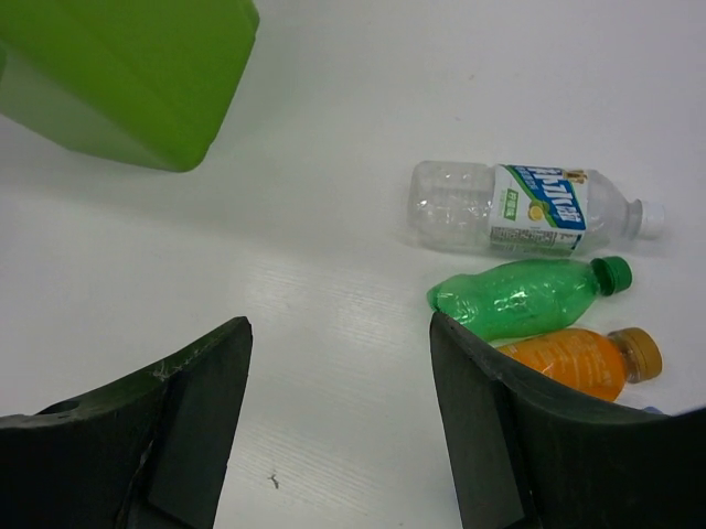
> Would you say the green cap at (x=613, y=274) is left or right of the gripper?
right
> Would you say the orange cap at (x=642, y=354) is left or right of the gripper?
right
> Would you say the white cap at (x=651, y=219) is left or right of the gripper?
right
> Camera-to-orange cap at (x=642, y=354) range, in metres? Just the number.
0.313
> Tell me the along-axis distance from the gripper's tips to the green cap at (x=613, y=274). Measure in metres. Just the number.
0.133
> how far forward along the gripper's axis is the white cap at (x=651, y=219) relative to the finger tips
Measure in metres. Just the number.
0.158
